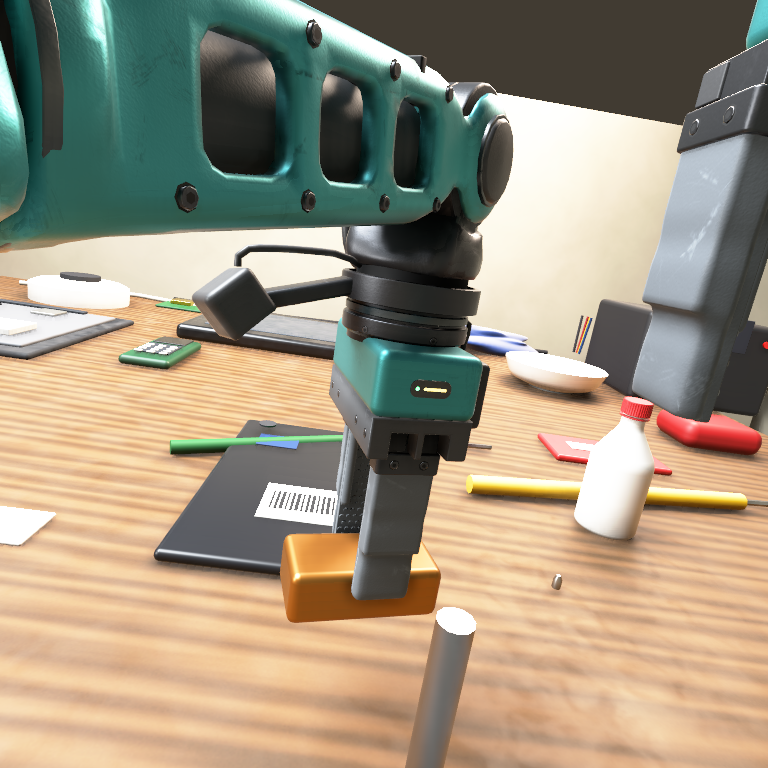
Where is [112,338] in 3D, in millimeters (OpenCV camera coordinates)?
(-560, -94, 1096)

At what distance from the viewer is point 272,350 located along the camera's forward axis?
1.195 meters

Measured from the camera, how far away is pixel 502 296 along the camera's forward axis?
75.91 inches

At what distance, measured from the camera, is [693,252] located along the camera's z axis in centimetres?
14.4

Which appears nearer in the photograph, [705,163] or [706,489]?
[705,163]

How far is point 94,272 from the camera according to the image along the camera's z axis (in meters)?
1.879

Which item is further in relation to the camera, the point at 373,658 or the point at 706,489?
the point at 706,489

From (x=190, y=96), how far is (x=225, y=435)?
62.1cm

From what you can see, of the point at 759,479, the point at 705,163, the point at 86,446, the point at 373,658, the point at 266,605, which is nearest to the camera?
the point at 705,163

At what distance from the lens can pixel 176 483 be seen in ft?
1.795

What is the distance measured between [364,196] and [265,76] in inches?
1.74

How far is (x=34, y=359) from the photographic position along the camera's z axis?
878 millimetres

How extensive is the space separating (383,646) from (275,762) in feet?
0.357

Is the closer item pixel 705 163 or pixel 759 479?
pixel 705 163

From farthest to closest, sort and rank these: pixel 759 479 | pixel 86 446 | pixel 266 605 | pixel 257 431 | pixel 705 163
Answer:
pixel 759 479, pixel 257 431, pixel 86 446, pixel 266 605, pixel 705 163

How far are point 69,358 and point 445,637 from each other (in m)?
0.919

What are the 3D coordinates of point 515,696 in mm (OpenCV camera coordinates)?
(85, 202, 344)

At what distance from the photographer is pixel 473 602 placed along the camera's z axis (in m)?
0.432

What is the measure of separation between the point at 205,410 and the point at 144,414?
3.26 inches

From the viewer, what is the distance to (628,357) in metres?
1.313

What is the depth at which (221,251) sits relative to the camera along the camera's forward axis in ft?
6.132

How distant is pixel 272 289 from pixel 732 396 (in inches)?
54.73

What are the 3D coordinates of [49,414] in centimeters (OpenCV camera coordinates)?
(-42.1, 3.8, 66.9)
